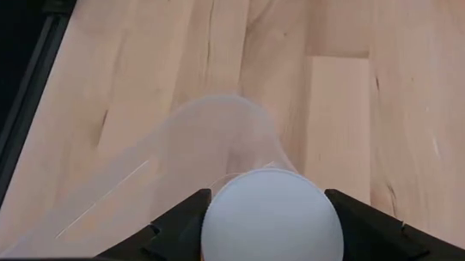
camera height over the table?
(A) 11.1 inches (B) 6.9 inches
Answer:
B
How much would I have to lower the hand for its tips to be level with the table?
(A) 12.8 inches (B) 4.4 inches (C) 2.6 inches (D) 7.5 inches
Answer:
C
